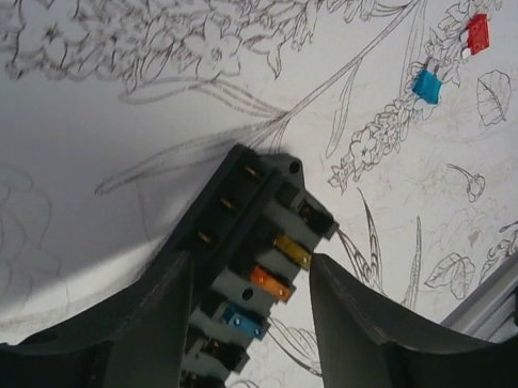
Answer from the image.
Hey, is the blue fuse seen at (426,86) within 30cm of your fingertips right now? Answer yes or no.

yes

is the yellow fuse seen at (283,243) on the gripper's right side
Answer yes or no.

yes

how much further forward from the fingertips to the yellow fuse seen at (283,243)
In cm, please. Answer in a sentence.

Projected onto the approach axis, the distance from the fingertips to the yellow fuse seen at (283,243) comes to 0.6cm.

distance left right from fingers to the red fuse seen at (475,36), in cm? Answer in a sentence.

Seen from the wrist camera, the red fuse seen at (475,36) is offset from the fingertips by 12.7cm right.

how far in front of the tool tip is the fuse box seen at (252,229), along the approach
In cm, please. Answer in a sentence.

Moving straight along its axis, the tool tip reaches the level of the fuse box seen at (252,229) after 1.0cm.

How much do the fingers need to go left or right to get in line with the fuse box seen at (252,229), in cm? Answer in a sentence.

The lateral move that lines the hand up with the fuse box seen at (252,229) is 0.5cm right.

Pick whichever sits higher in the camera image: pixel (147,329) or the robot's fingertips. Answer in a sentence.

The robot's fingertips are higher in the camera image.

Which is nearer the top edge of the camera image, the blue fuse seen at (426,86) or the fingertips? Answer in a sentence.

The blue fuse seen at (426,86) is closer to the top edge than the fingertips.

